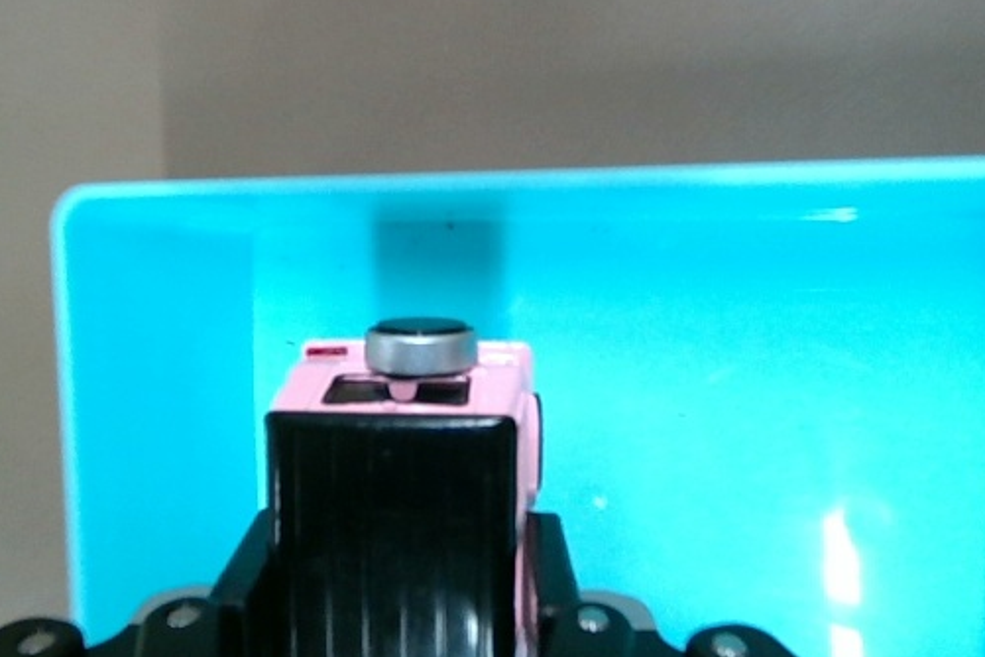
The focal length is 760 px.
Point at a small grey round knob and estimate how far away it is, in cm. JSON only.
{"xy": [415, 347], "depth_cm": 14.8}
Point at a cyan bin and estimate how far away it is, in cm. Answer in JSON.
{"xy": [814, 366], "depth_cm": 27.3}
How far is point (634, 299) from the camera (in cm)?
28.8
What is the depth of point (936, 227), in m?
0.26
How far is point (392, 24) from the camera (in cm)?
31.0
